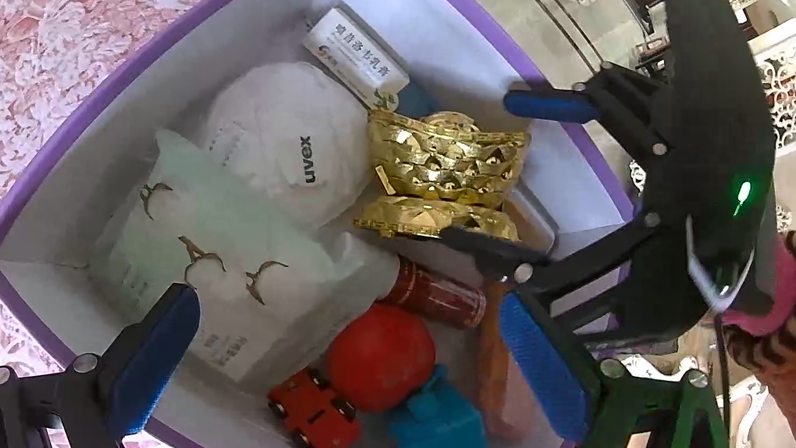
So how far is the white uvex mask @ [290, 137] from the purple box @ [132, 72] in metres? Answer in JSON. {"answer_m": 0.107}
Compute the depth of the red toy car @ [313, 416] in camera coordinates. Give it in metres. Answer in JSON. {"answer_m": 0.163}
